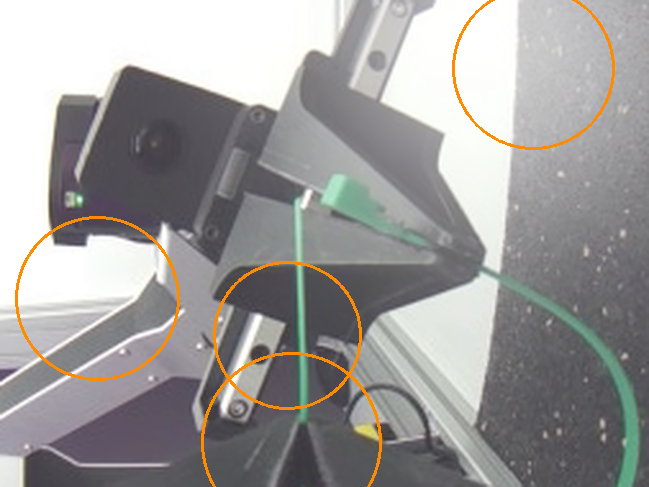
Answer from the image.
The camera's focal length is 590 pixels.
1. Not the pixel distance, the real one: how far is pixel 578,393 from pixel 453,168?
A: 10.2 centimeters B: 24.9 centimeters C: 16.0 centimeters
B
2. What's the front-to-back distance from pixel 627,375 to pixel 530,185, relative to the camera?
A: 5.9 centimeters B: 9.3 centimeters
B
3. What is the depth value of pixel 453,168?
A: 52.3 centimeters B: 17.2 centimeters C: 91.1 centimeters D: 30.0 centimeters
A
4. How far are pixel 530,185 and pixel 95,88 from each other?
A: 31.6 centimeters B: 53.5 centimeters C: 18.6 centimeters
B
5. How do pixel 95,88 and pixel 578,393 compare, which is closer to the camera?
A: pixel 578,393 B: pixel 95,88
A
